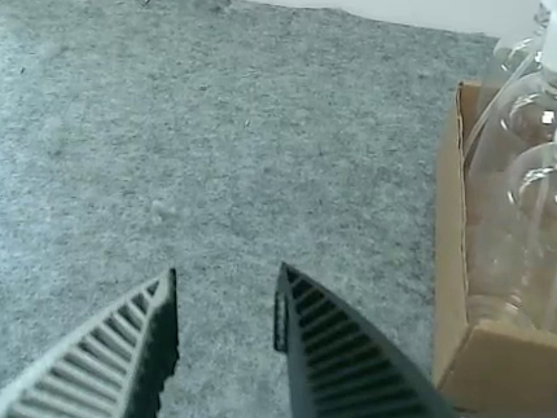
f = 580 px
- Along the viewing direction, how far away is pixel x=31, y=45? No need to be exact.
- 42 centimetres or so.
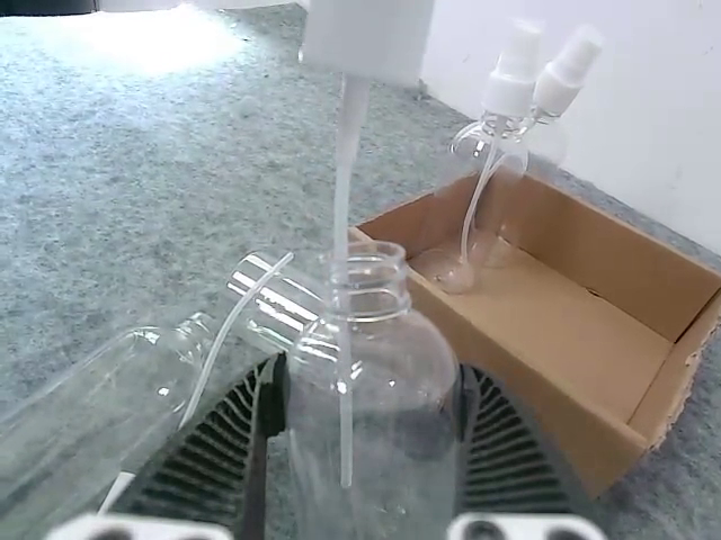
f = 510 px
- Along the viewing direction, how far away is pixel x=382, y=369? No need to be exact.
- 12 centimetres or so.
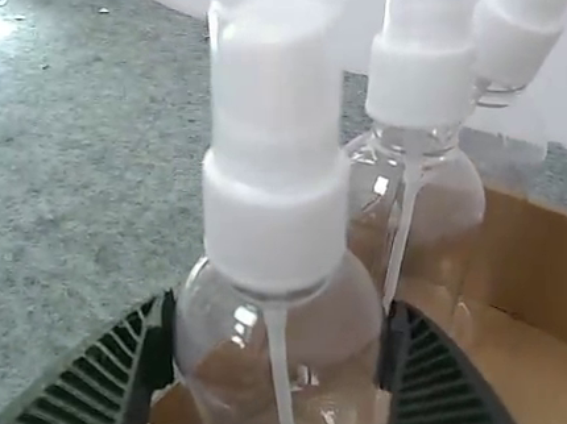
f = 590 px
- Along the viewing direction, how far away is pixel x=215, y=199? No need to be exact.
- 10 centimetres or so.
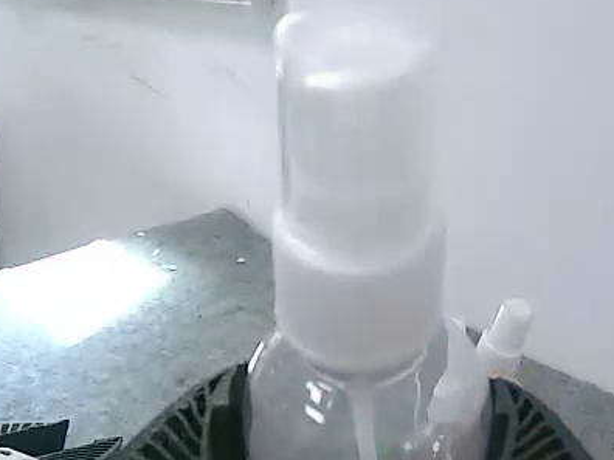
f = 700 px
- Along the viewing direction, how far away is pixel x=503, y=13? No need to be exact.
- 50 centimetres or so.
